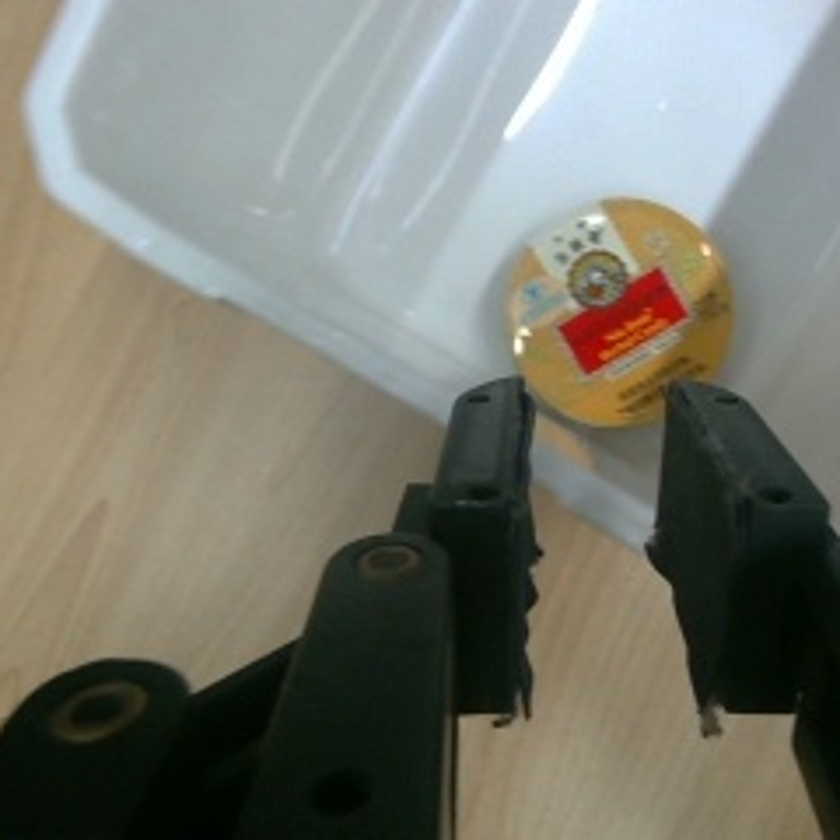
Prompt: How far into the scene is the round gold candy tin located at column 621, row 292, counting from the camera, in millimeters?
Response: 225 millimeters

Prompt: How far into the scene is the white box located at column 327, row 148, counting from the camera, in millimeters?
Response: 252 millimeters

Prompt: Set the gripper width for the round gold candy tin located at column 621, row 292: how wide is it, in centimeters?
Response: 6.5 centimeters

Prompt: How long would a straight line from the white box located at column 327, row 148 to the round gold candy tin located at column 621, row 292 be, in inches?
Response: 4.4 inches

